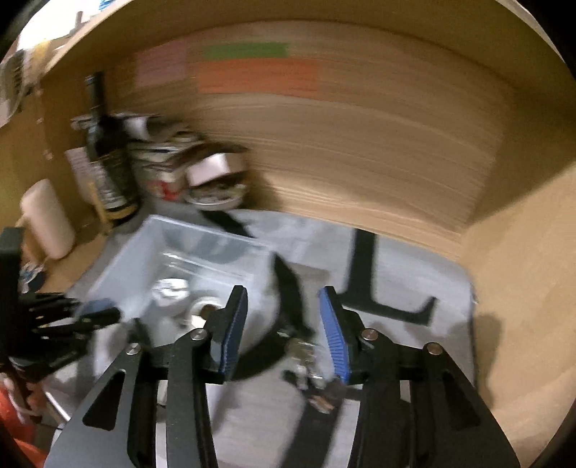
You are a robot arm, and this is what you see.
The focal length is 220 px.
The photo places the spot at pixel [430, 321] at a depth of 23.4 cm.
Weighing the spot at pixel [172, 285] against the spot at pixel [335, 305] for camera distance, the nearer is the spot at pixel [335, 305].
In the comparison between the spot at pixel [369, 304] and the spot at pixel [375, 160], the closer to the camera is the spot at pixel [369, 304].
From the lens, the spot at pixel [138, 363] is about 5.6 cm away.
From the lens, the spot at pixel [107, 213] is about 28.4 cm away.
